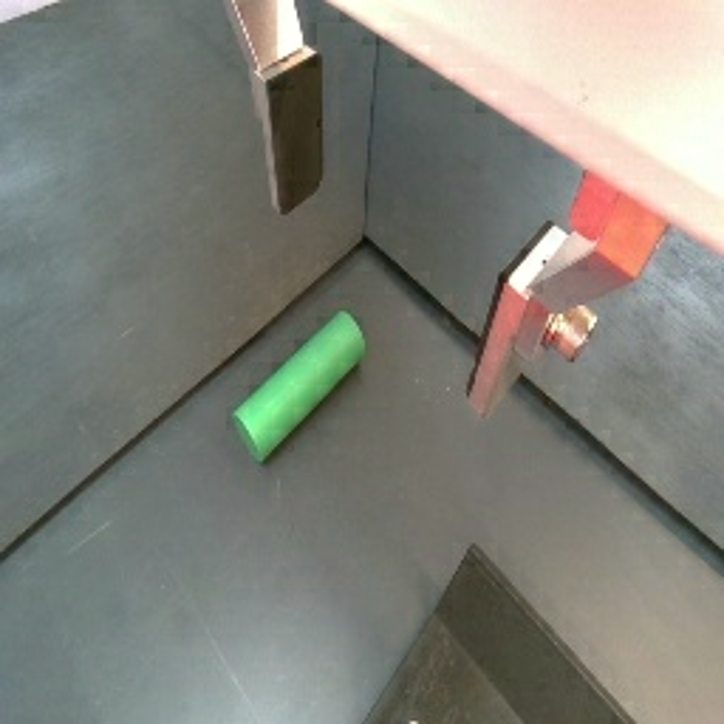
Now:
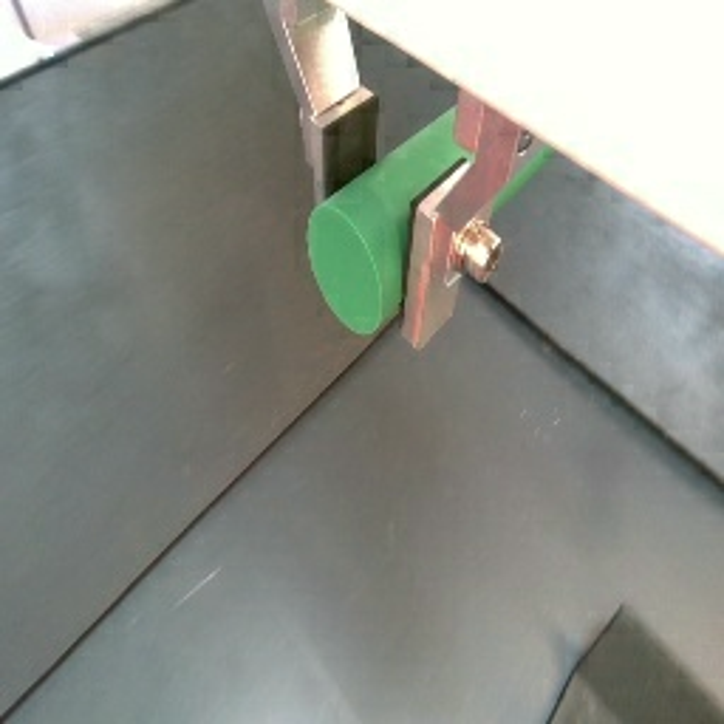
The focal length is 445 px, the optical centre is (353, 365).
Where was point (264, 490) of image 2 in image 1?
[163, 449]
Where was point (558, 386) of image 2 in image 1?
[453, 356]
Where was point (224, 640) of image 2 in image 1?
[110, 583]
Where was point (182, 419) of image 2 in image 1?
[79, 378]
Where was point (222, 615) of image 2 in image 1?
[110, 561]
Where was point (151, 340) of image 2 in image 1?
[47, 302]
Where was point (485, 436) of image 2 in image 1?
[377, 401]
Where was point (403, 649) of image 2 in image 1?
[277, 591]
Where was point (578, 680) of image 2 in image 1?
[437, 618]
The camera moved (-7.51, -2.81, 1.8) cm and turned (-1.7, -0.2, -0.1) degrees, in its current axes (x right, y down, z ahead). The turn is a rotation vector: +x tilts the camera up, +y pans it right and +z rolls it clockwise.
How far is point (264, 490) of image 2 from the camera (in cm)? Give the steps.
Same point in image 1: (163, 449)
Lens distortion: small, but non-square pixels can throw off triangulation
Estimated depth ≈ 30.2 cm
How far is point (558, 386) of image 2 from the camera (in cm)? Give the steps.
Same point in image 1: (453, 356)
Lens distortion: small
Corrected for the turn = (453, 356) rotated by (1.7, 0.2, 0.1) degrees = (455, 343)
Disparity in x = 455 − 558 = -103 px
Pixels from centre = 455 − 353 = 102 px
Depth = (focal length × move right − pixels from centre × move ahead) / disparity = (445 × (-7.51) − 102 × 1.8) / (-103) = (-3341.95 − 183.6) / (-103) = -3525.55 / (-103) = 34.2 cm
